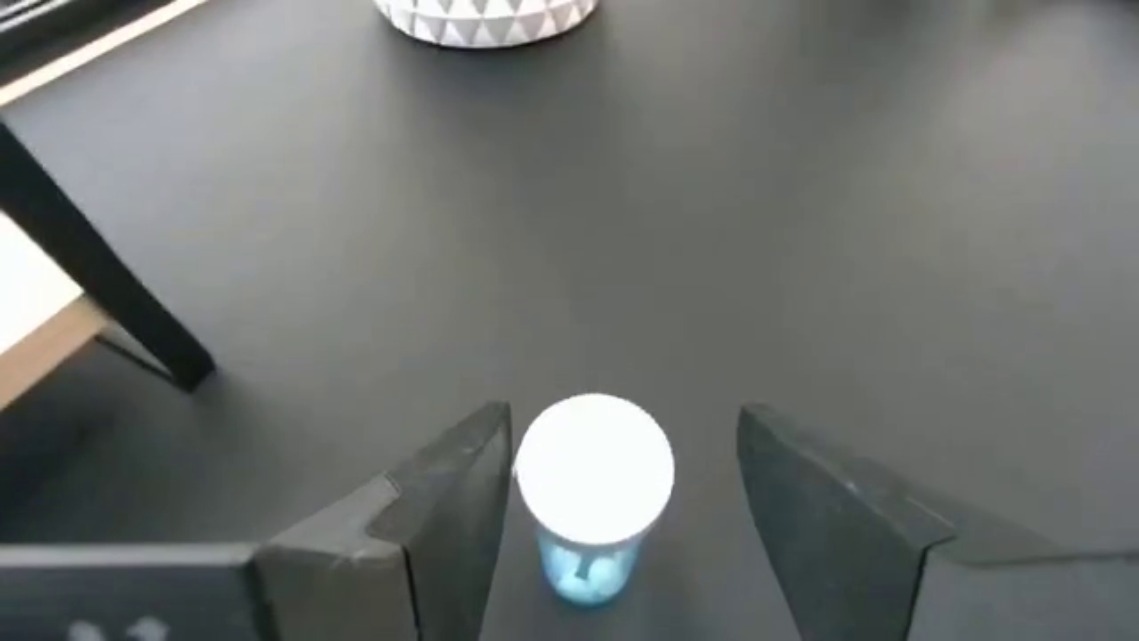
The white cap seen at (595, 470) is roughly 28 millimeters across.
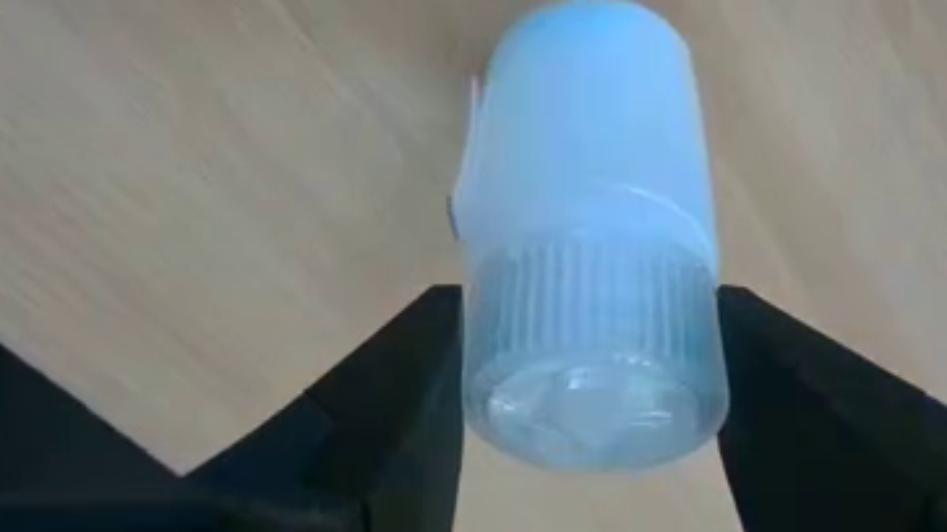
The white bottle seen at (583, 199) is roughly 32 millimeters across.
